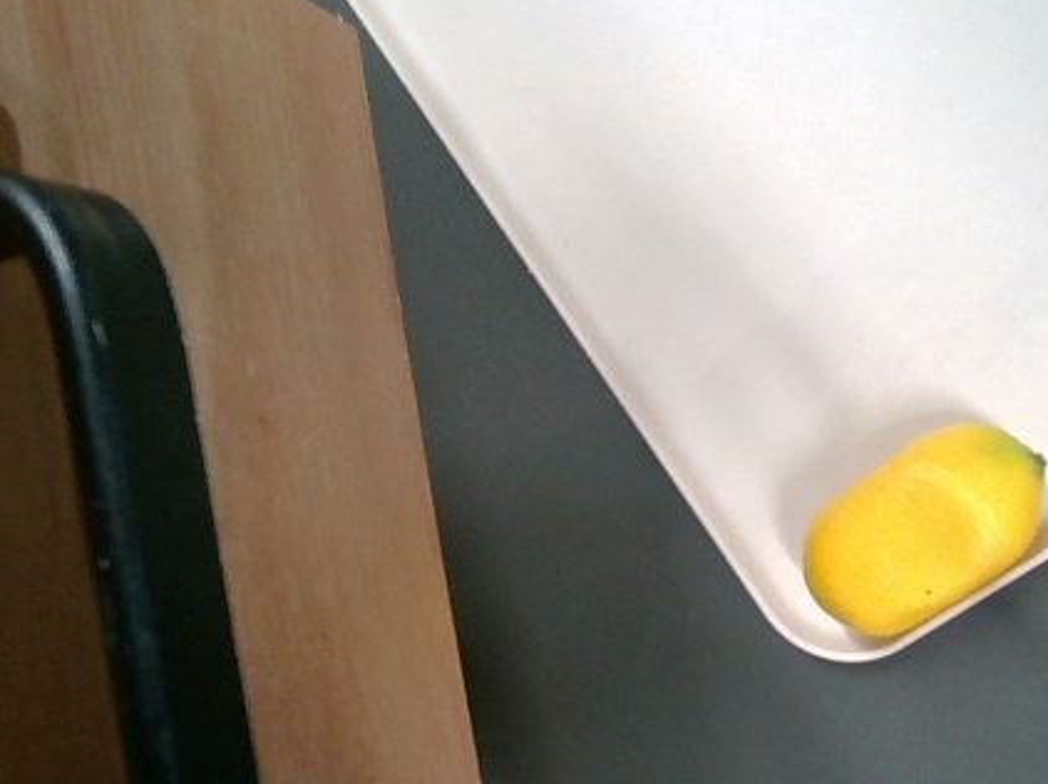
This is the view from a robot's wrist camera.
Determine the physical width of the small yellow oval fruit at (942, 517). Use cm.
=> 4.7 cm
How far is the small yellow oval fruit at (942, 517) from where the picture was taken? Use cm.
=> 28.7 cm
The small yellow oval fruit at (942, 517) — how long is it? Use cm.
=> 8.0 cm
